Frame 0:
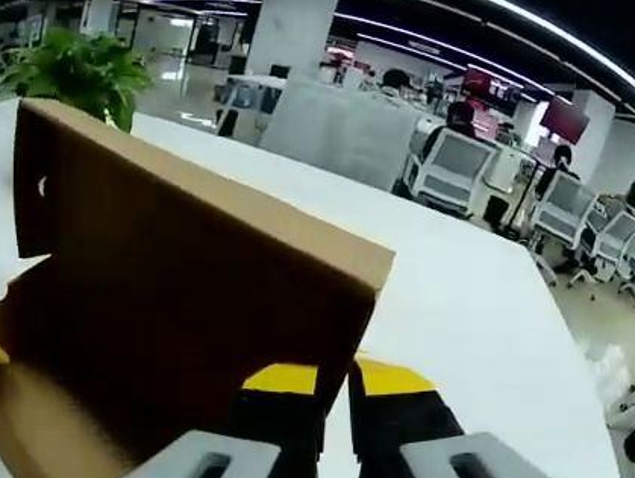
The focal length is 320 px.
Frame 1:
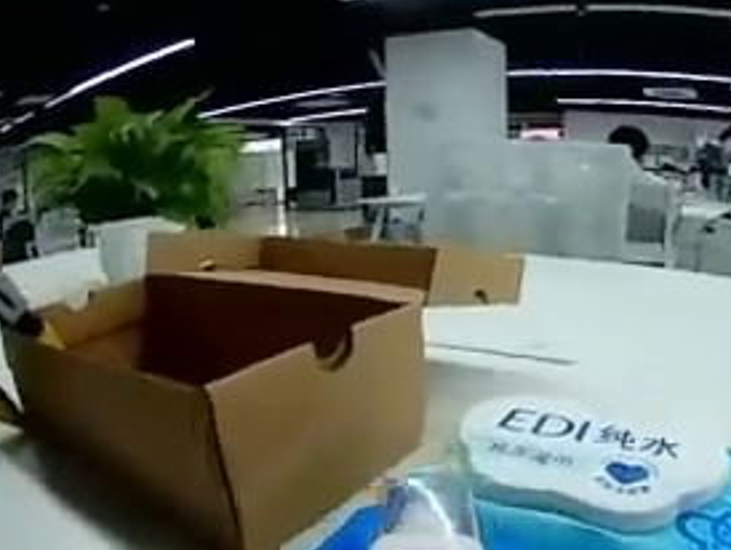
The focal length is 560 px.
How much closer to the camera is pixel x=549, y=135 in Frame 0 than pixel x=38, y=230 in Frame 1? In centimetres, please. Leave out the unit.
224.5
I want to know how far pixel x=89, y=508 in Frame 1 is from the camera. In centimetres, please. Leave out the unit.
28.0
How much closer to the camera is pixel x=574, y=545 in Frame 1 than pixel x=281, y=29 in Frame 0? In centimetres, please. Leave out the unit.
431.7
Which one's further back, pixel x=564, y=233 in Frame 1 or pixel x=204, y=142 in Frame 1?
pixel x=564, y=233 in Frame 1
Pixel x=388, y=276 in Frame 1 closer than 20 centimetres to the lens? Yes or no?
no
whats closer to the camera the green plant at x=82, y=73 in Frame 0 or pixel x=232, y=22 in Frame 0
green plant at x=82, y=73 in Frame 0
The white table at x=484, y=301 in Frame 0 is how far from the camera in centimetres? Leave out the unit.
54.9
